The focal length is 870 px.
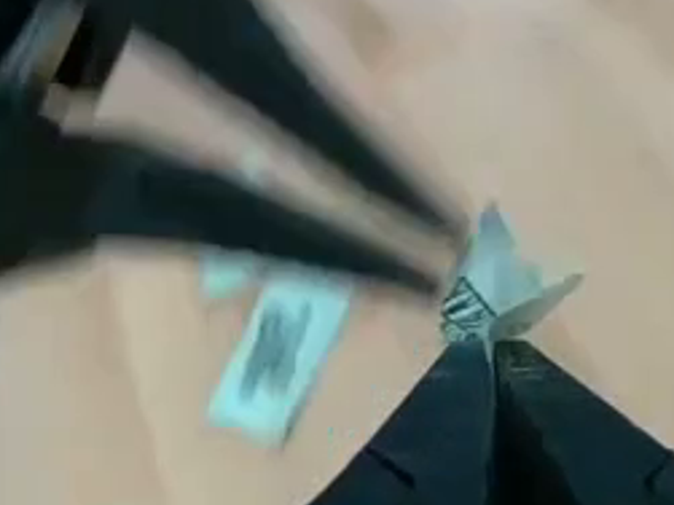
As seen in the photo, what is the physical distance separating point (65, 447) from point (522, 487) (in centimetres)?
27.8

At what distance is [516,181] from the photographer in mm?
320

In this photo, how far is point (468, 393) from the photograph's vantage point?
87 mm

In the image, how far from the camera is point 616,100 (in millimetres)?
324

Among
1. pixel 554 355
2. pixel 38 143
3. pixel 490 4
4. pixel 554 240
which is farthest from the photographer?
pixel 490 4

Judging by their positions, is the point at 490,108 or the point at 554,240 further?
the point at 490,108

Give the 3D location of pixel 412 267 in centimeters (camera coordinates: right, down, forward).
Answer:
(1.3, 0.2, 14.5)

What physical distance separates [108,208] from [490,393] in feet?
0.260

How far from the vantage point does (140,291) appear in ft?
1.183

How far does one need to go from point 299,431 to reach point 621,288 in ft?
0.382

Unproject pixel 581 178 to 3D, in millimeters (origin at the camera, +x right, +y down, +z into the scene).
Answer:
(89, -27, 310)

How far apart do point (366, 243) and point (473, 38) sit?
0.828 ft

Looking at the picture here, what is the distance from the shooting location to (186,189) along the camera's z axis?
0.143 metres

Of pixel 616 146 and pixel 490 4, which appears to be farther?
pixel 490 4

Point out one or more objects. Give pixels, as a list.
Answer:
- crumpled sachet (503, 278)

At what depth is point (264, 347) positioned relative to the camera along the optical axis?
319mm

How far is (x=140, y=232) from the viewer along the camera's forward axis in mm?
144

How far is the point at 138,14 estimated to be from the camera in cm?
13.2
